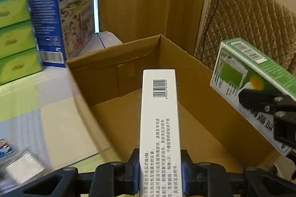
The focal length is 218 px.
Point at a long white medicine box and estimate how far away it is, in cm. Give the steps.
Pixel: (159, 126)
Edge pixels: (139, 141), (179, 140)
Size in pixels = √((179 - 139)² + (141 - 140)²) = 40 px
True size ≈ 2.5 cm
Distance from the camera = focal length × true size / size in pixels = 218 × 2.5 / 40 = 13.6 cm
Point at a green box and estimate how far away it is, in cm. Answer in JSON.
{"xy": [250, 79], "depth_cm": 18.2}
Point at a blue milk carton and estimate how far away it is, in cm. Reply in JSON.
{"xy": [70, 9], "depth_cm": 49.7}
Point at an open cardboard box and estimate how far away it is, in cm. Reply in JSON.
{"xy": [114, 79], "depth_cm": 44.8}
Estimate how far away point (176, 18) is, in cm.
88.6
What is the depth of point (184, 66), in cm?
42.4
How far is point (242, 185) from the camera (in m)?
0.091
